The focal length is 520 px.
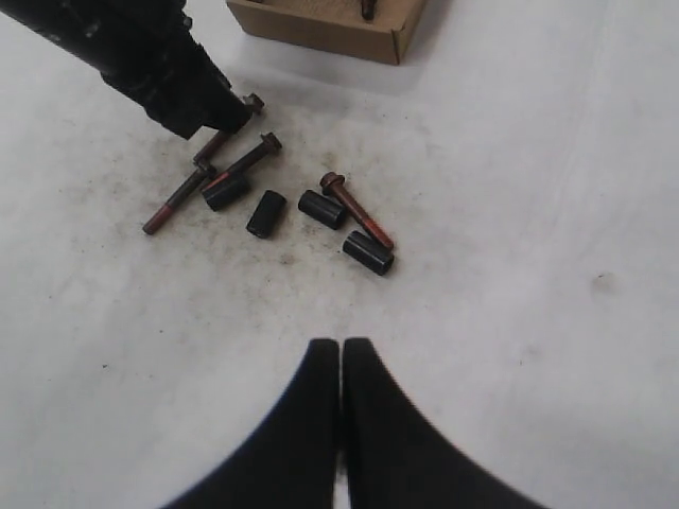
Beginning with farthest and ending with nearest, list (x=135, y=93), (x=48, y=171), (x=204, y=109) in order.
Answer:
(x=48, y=171) → (x=204, y=109) → (x=135, y=93)

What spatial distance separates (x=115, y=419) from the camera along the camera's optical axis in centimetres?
36.7

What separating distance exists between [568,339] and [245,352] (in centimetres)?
21.2

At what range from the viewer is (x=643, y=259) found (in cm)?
33.6

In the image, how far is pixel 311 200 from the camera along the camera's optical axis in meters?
0.38

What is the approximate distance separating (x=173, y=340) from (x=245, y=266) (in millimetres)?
74

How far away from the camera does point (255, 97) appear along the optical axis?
427mm

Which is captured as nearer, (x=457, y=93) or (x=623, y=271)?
(x=623, y=271)

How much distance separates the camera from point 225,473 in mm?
68

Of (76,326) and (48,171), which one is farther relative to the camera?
(48,171)

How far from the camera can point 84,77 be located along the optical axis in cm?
49.2

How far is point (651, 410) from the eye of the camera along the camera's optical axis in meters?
0.30

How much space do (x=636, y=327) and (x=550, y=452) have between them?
0.09 m

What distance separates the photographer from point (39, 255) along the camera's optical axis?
430 millimetres

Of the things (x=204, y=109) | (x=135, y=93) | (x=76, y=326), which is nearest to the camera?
(x=135, y=93)

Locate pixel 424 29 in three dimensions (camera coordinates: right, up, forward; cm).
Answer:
(6.9, 16.9, 43.8)

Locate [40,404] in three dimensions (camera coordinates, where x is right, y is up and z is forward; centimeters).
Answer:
(-21.8, -12.5, 38.2)

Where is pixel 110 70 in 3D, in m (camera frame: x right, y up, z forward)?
(-0.133, 0.093, 0.304)

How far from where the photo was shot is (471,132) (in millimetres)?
394

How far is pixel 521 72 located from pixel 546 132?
0.182ft

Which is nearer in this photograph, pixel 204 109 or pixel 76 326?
pixel 204 109

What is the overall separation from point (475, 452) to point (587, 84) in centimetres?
27.2

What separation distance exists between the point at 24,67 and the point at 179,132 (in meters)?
0.28
